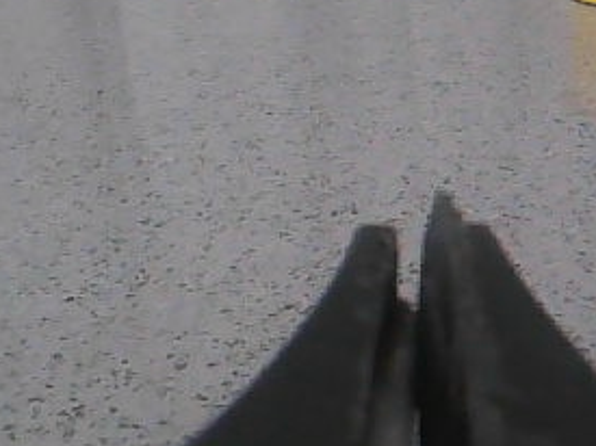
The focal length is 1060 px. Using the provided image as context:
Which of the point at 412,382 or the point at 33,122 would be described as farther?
the point at 33,122

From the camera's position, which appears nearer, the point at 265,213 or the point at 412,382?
the point at 412,382

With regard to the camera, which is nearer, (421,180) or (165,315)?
(165,315)

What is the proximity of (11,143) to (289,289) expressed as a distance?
0.610 ft

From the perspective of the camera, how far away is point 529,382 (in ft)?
0.276

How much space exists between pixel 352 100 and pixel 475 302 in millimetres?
374

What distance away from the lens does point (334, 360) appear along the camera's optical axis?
3.57 inches

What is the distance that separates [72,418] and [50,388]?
0.053ft

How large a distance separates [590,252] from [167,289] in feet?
0.427

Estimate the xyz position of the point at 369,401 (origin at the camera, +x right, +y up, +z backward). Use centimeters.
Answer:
(0.6, -1.3, -8.3)

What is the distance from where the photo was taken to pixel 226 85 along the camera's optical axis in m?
0.502

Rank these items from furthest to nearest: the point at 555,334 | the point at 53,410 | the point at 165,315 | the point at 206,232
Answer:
1. the point at 206,232
2. the point at 165,315
3. the point at 53,410
4. the point at 555,334

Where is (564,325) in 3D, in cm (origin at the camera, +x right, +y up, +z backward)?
(7.3, -2.9, -29.5)

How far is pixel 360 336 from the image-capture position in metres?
0.095

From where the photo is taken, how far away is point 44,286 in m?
0.349

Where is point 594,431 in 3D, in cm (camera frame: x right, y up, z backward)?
(2.1, -1.5, -7.7)

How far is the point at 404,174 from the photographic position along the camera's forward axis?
0.392 m

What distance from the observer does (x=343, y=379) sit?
0.087 meters

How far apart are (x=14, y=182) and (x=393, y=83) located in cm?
16.7

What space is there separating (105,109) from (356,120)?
0.392ft

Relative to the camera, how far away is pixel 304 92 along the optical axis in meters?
0.486

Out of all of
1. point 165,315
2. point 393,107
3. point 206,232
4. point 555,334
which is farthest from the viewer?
point 393,107

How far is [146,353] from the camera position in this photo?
1.010ft
